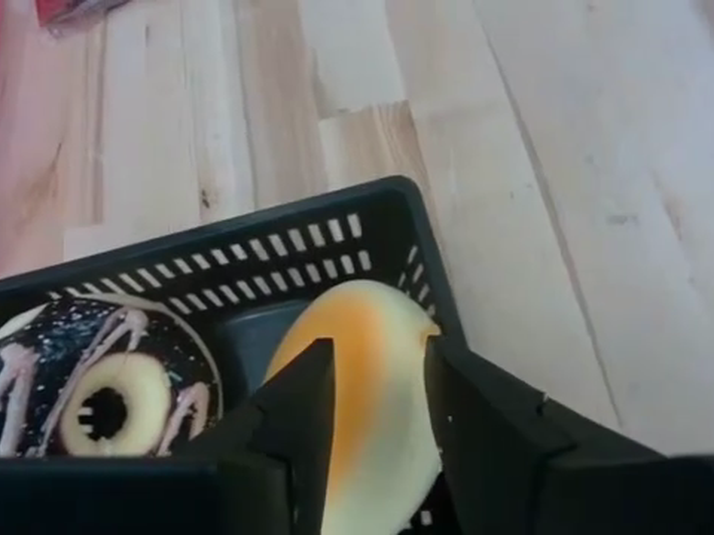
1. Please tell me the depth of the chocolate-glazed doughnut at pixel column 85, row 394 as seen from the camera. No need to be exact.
Looking through the camera, the chocolate-glazed doughnut at pixel column 85, row 394 is about 0.14 m away.
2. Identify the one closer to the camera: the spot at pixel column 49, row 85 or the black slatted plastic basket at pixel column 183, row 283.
Between the black slatted plastic basket at pixel column 183, row 283 and the spot at pixel column 49, row 85, the nearer to the camera turns out to be the black slatted plastic basket at pixel column 183, row 283.
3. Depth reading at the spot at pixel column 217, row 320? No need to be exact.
The estimated depth of the spot at pixel column 217, row 320 from the camera is 0.20 m.
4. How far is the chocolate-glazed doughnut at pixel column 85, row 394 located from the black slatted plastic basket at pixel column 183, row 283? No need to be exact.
The distance separating the chocolate-glazed doughnut at pixel column 85, row 394 and the black slatted plastic basket at pixel column 183, row 283 is roughly 0.05 m.
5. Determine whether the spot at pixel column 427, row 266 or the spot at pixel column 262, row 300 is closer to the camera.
Looking at the spot at pixel column 427, row 266 and the spot at pixel column 262, row 300, what sits nearer the lens is the spot at pixel column 427, row 266.
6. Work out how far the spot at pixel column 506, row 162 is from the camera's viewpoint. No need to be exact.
The spot at pixel column 506, row 162 sits 0.21 m from the camera.
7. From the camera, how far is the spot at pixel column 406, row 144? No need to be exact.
The depth of the spot at pixel column 406, row 144 is 0.22 m.
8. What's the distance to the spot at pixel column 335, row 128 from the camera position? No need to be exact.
Along the camera's viewing axis, the spot at pixel column 335, row 128 is 0.23 m out.
